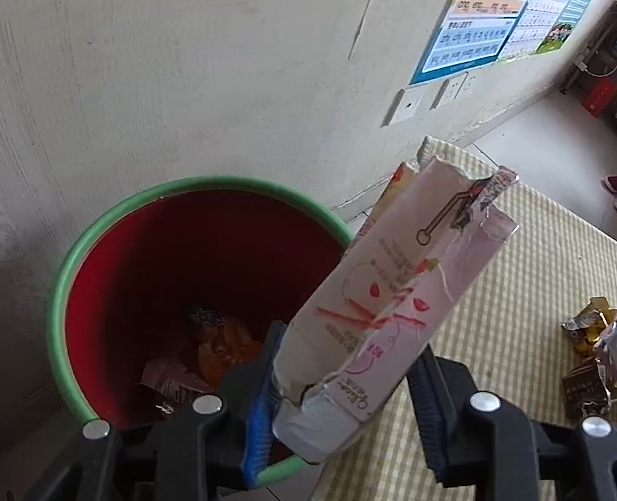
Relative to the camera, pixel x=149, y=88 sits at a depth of 293 mm.
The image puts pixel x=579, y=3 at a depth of 892 mm.
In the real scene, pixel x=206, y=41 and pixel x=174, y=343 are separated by 332 mm, point to point.
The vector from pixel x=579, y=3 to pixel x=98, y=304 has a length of 1586 mm.
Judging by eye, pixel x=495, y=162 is 1213 mm from the camera.
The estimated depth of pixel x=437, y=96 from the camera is 744 mm.
